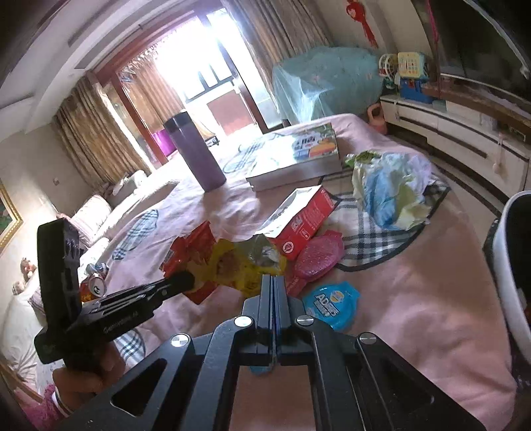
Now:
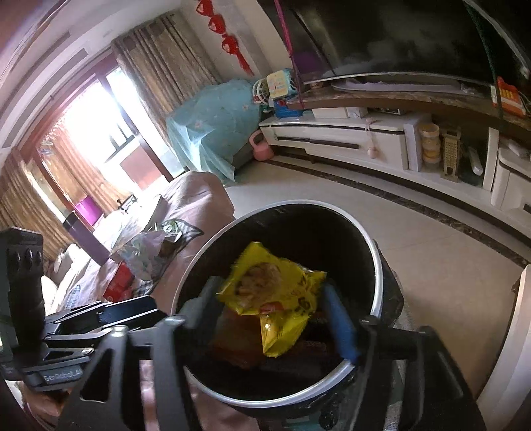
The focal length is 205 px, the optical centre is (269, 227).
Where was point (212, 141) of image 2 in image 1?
[331, 98]
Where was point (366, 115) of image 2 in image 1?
[496, 128]
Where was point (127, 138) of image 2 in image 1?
[219, 81]
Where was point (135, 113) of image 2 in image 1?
[237, 55]
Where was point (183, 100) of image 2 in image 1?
[293, 54]
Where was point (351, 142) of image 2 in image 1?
[480, 149]
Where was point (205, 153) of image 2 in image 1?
[321, 108]
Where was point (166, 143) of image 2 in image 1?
[268, 91]
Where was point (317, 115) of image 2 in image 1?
[449, 110]
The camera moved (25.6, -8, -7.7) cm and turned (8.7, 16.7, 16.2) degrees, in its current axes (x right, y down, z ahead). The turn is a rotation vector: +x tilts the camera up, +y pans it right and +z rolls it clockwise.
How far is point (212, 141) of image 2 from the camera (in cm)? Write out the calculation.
In image 1: (331, 98)
Lens distortion: too large to triangulate
Depth by eye: about 141.2 cm
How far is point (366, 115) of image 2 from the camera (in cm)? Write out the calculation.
In image 1: (496, 128)
Lens distortion: too large to triangulate
Depth by eye: about 78.1 cm
